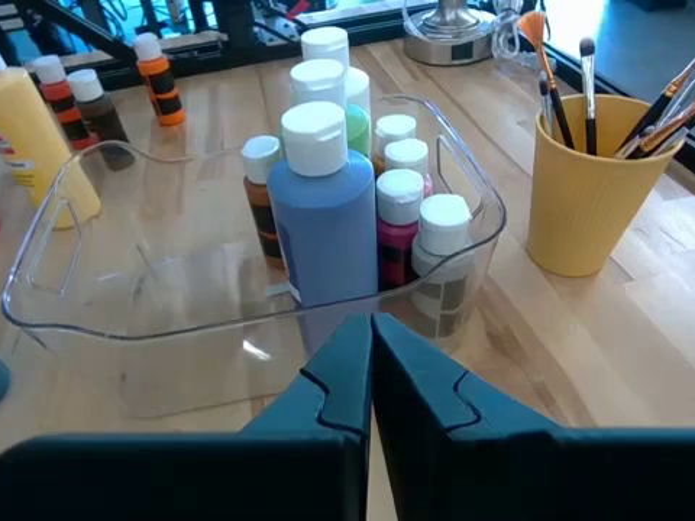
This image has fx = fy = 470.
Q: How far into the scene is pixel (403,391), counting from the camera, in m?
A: 0.077 m, roughly.
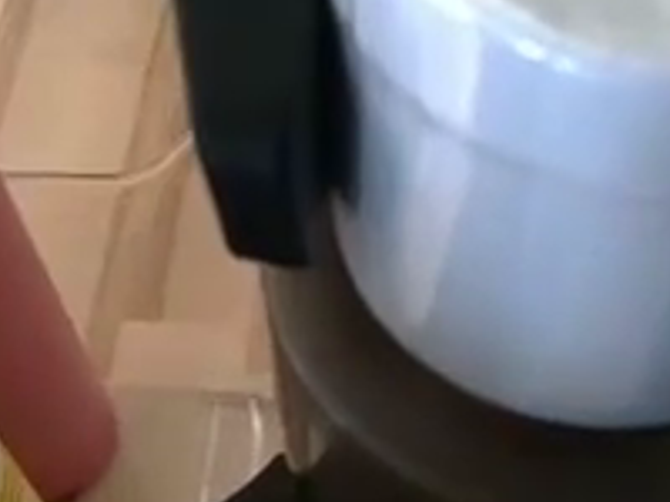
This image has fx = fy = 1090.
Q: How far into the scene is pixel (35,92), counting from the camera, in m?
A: 0.441 m, roughly.
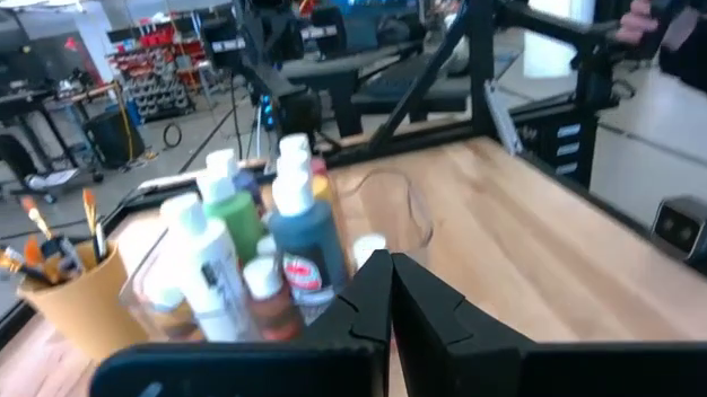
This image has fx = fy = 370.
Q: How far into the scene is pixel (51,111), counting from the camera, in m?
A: 3.746 m, roughly.
